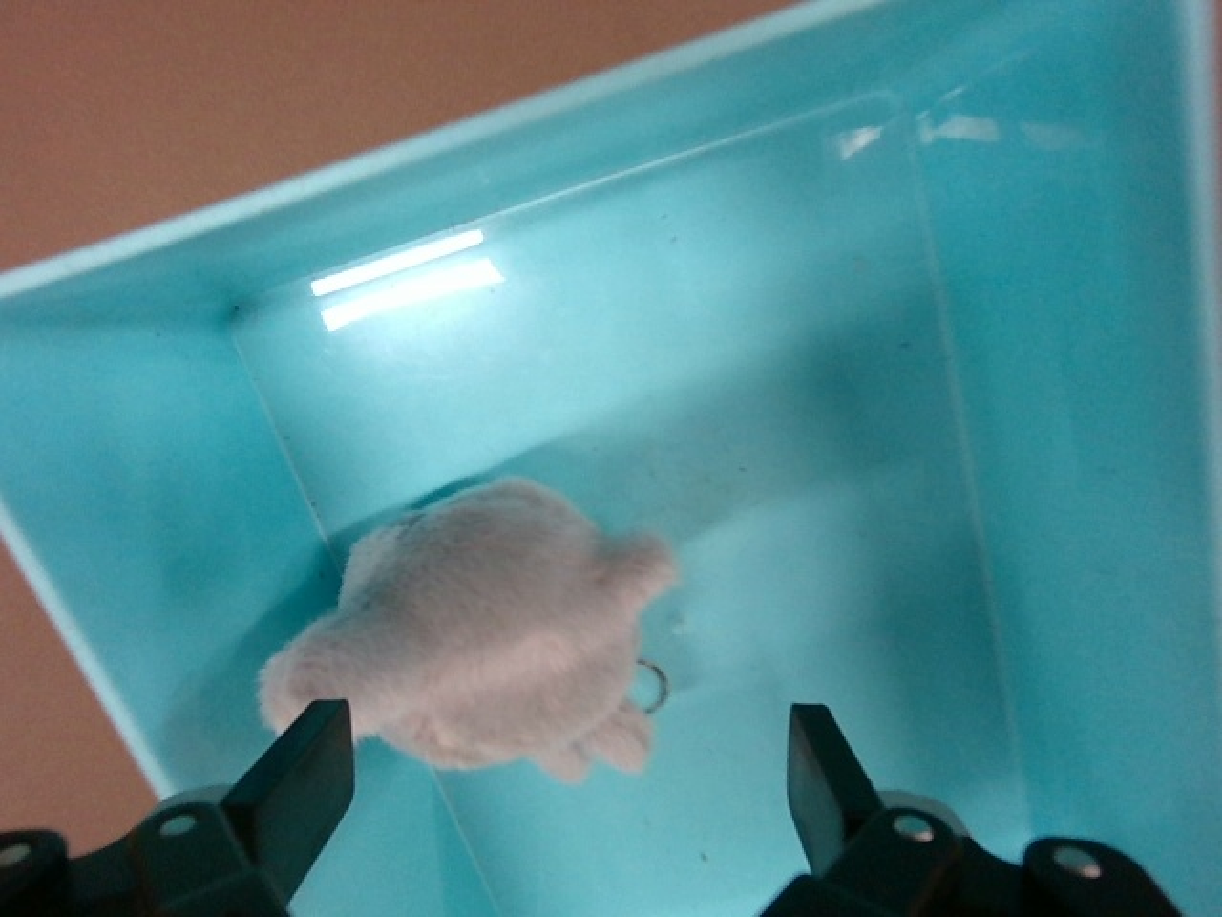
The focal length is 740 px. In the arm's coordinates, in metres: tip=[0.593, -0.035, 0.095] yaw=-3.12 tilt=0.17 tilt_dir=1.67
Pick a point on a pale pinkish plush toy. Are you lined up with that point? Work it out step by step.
Pale pinkish plush toy: at (485, 629)
Where the gripper would land: (576, 671)
Offset right in the picture ≈ -0.022 m
Offset up in the picture ≈ 0.016 m
Picture right, in the arm's axes = (cos(yaw), sin(yaw)) = (cos(-3.12), sin(-3.12)) = (-1.000, -0.022)
Picture up, in the arm's axes = (-sin(yaw), cos(yaw)) = (0.022, -1.000)
Move = offset right × picture right + offset up × picture up = -0.022 × (-1.000, -0.022) + 0.016 × (0.022, -1.000) = (0.022, -0.016) m
Target = tip + move = (0.593, -0.035) + (0.022, -0.016) = (0.615, -0.051) m
Length of the move = √(0.022² + (-0.016)²) = 0.027 m
Lined up (within 0.02 m)? 0.027 ≥ 0.02, so no
